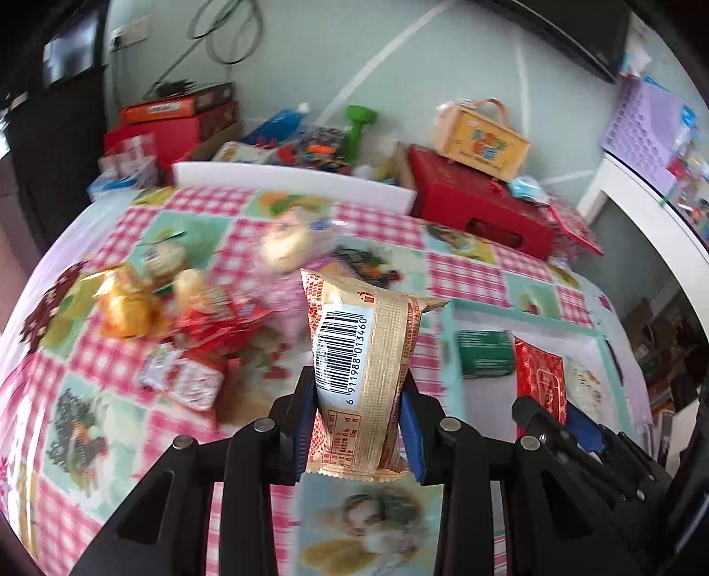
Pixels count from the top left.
Point [225, 120] and point [383, 253]: which one is nearer to the camera?
Point [383, 253]
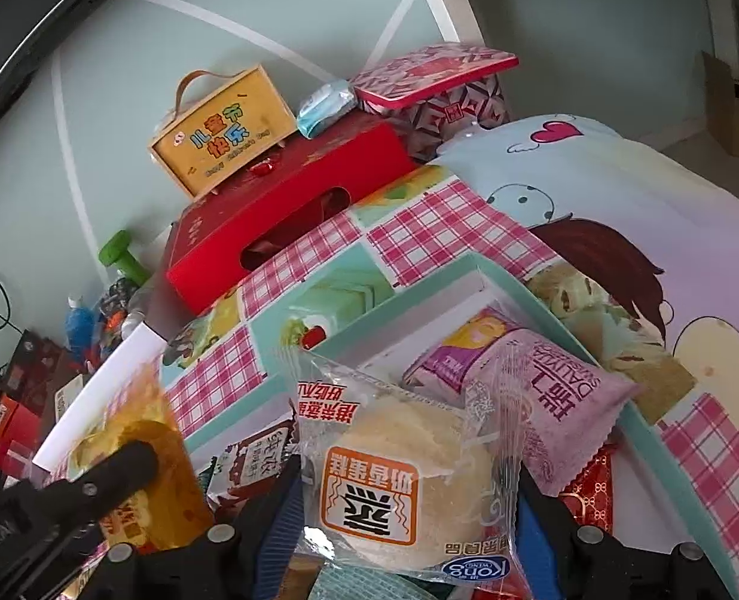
Point [669, 483] and point [468, 107]: which one is nearer to the camera?
Point [669, 483]
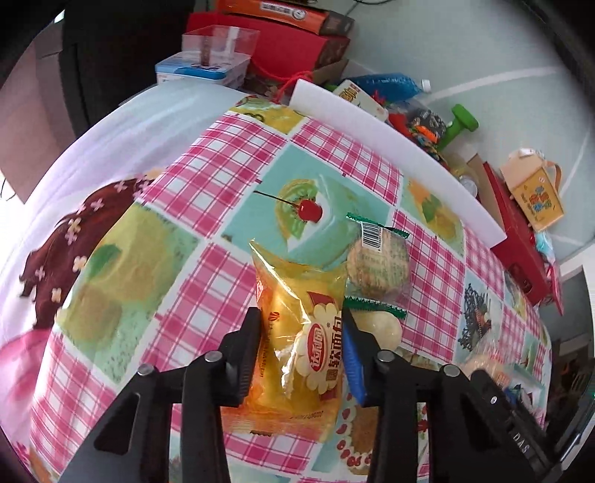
Point [423, 391] and point [295, 244]: which one is nearer to the camera?
Point [423, 391]
